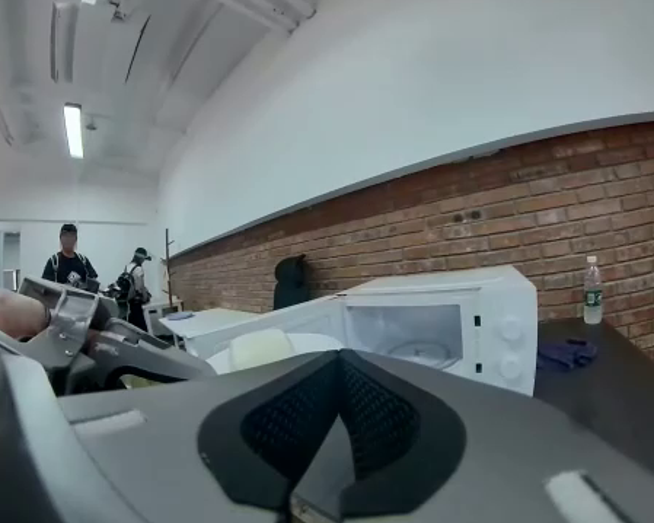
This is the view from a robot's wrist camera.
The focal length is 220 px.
Q1. Distance between the point at x=264, y=319 and the microwave at x=439, y=313 please
[centimeters] Answer in a sentence.
A1. The segment joining the point at x=264, y=319 and the microwave at x=439, y=313 has a length of 55.3 cm.

Q2. What is the distance between the camera and the microwave at x=439, y=313, in centimeters? Answer in a sentence.
A2. The microwave at x=439, y=313 has a depth from the camera of 67.0 cm.

Q3. How long would a straight line from the point at x=399, y=51 to the point at x=332, y=169 be, in centimeters? Answer in a sentence.
A3. As the crow flies, the point at x=399, y=51 to the point at x=332, y=169 is 66.9 cm.

Q4. Report the depth value at the point at x=277, y=213. [centimeters] Answer in a sentence.
A4. The point at x=277, y=213 appears at a camera distance of 136.9 cm.

Q5. What's the camera's distance to the point at x=332, y=169, in centimeters? Answer in a sentence.
A5. The point at x=332, y=169 appears at a camera distance of 103.0 cm.

Q6. At what distance from the camera does the point at x=264, y=319 appear, in centimeters? Answer in a sentence.
A6. The camera's distance to the point at x=264, y=319 comes out to 42.1 cm.

